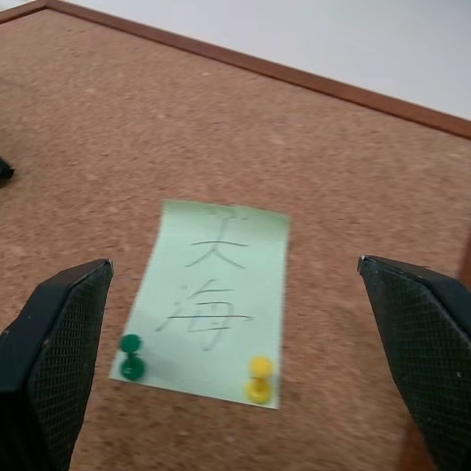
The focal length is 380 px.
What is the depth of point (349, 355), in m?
0.118
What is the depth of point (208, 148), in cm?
19.0
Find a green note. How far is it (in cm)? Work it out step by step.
Pixel: (206, 314)
Opposite edges: (138, 296), (282, 309)
Span in pixels = √((282 − 138)² + (309 − 296)²) = 145 px
Actual span ≈ 4.9 cm
Depth = focal length × actual span / span in pixels = 380 × 4.9 / 145 = 12.8 cm
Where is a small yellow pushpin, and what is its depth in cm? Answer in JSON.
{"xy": [258, 388], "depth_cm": 11.0}
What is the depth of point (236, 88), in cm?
23.2
